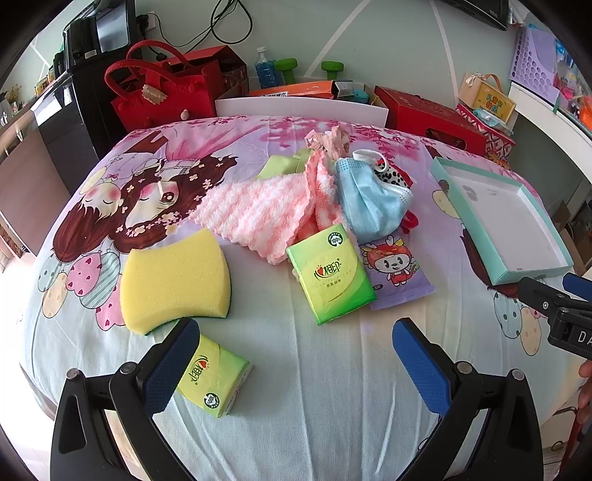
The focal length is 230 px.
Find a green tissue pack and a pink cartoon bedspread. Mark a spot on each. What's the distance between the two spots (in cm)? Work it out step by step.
Green tissue pack: pixel (333, 279), depth ≈ 16.2 cm
Pink cartoon bedspread: pixel (328, 404), depth ≈ 13.7 cm
Offset across the image ≈ 9.0 cm
Depth offset = 16.2 − 13.7 = 2.5 cm
Total distance = √(offset across the image² + depth offset²) = √(9.0² + 2.5²) = 9.3 cm
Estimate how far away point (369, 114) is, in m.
0.432
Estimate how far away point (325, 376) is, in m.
0.149
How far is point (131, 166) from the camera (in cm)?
29.6
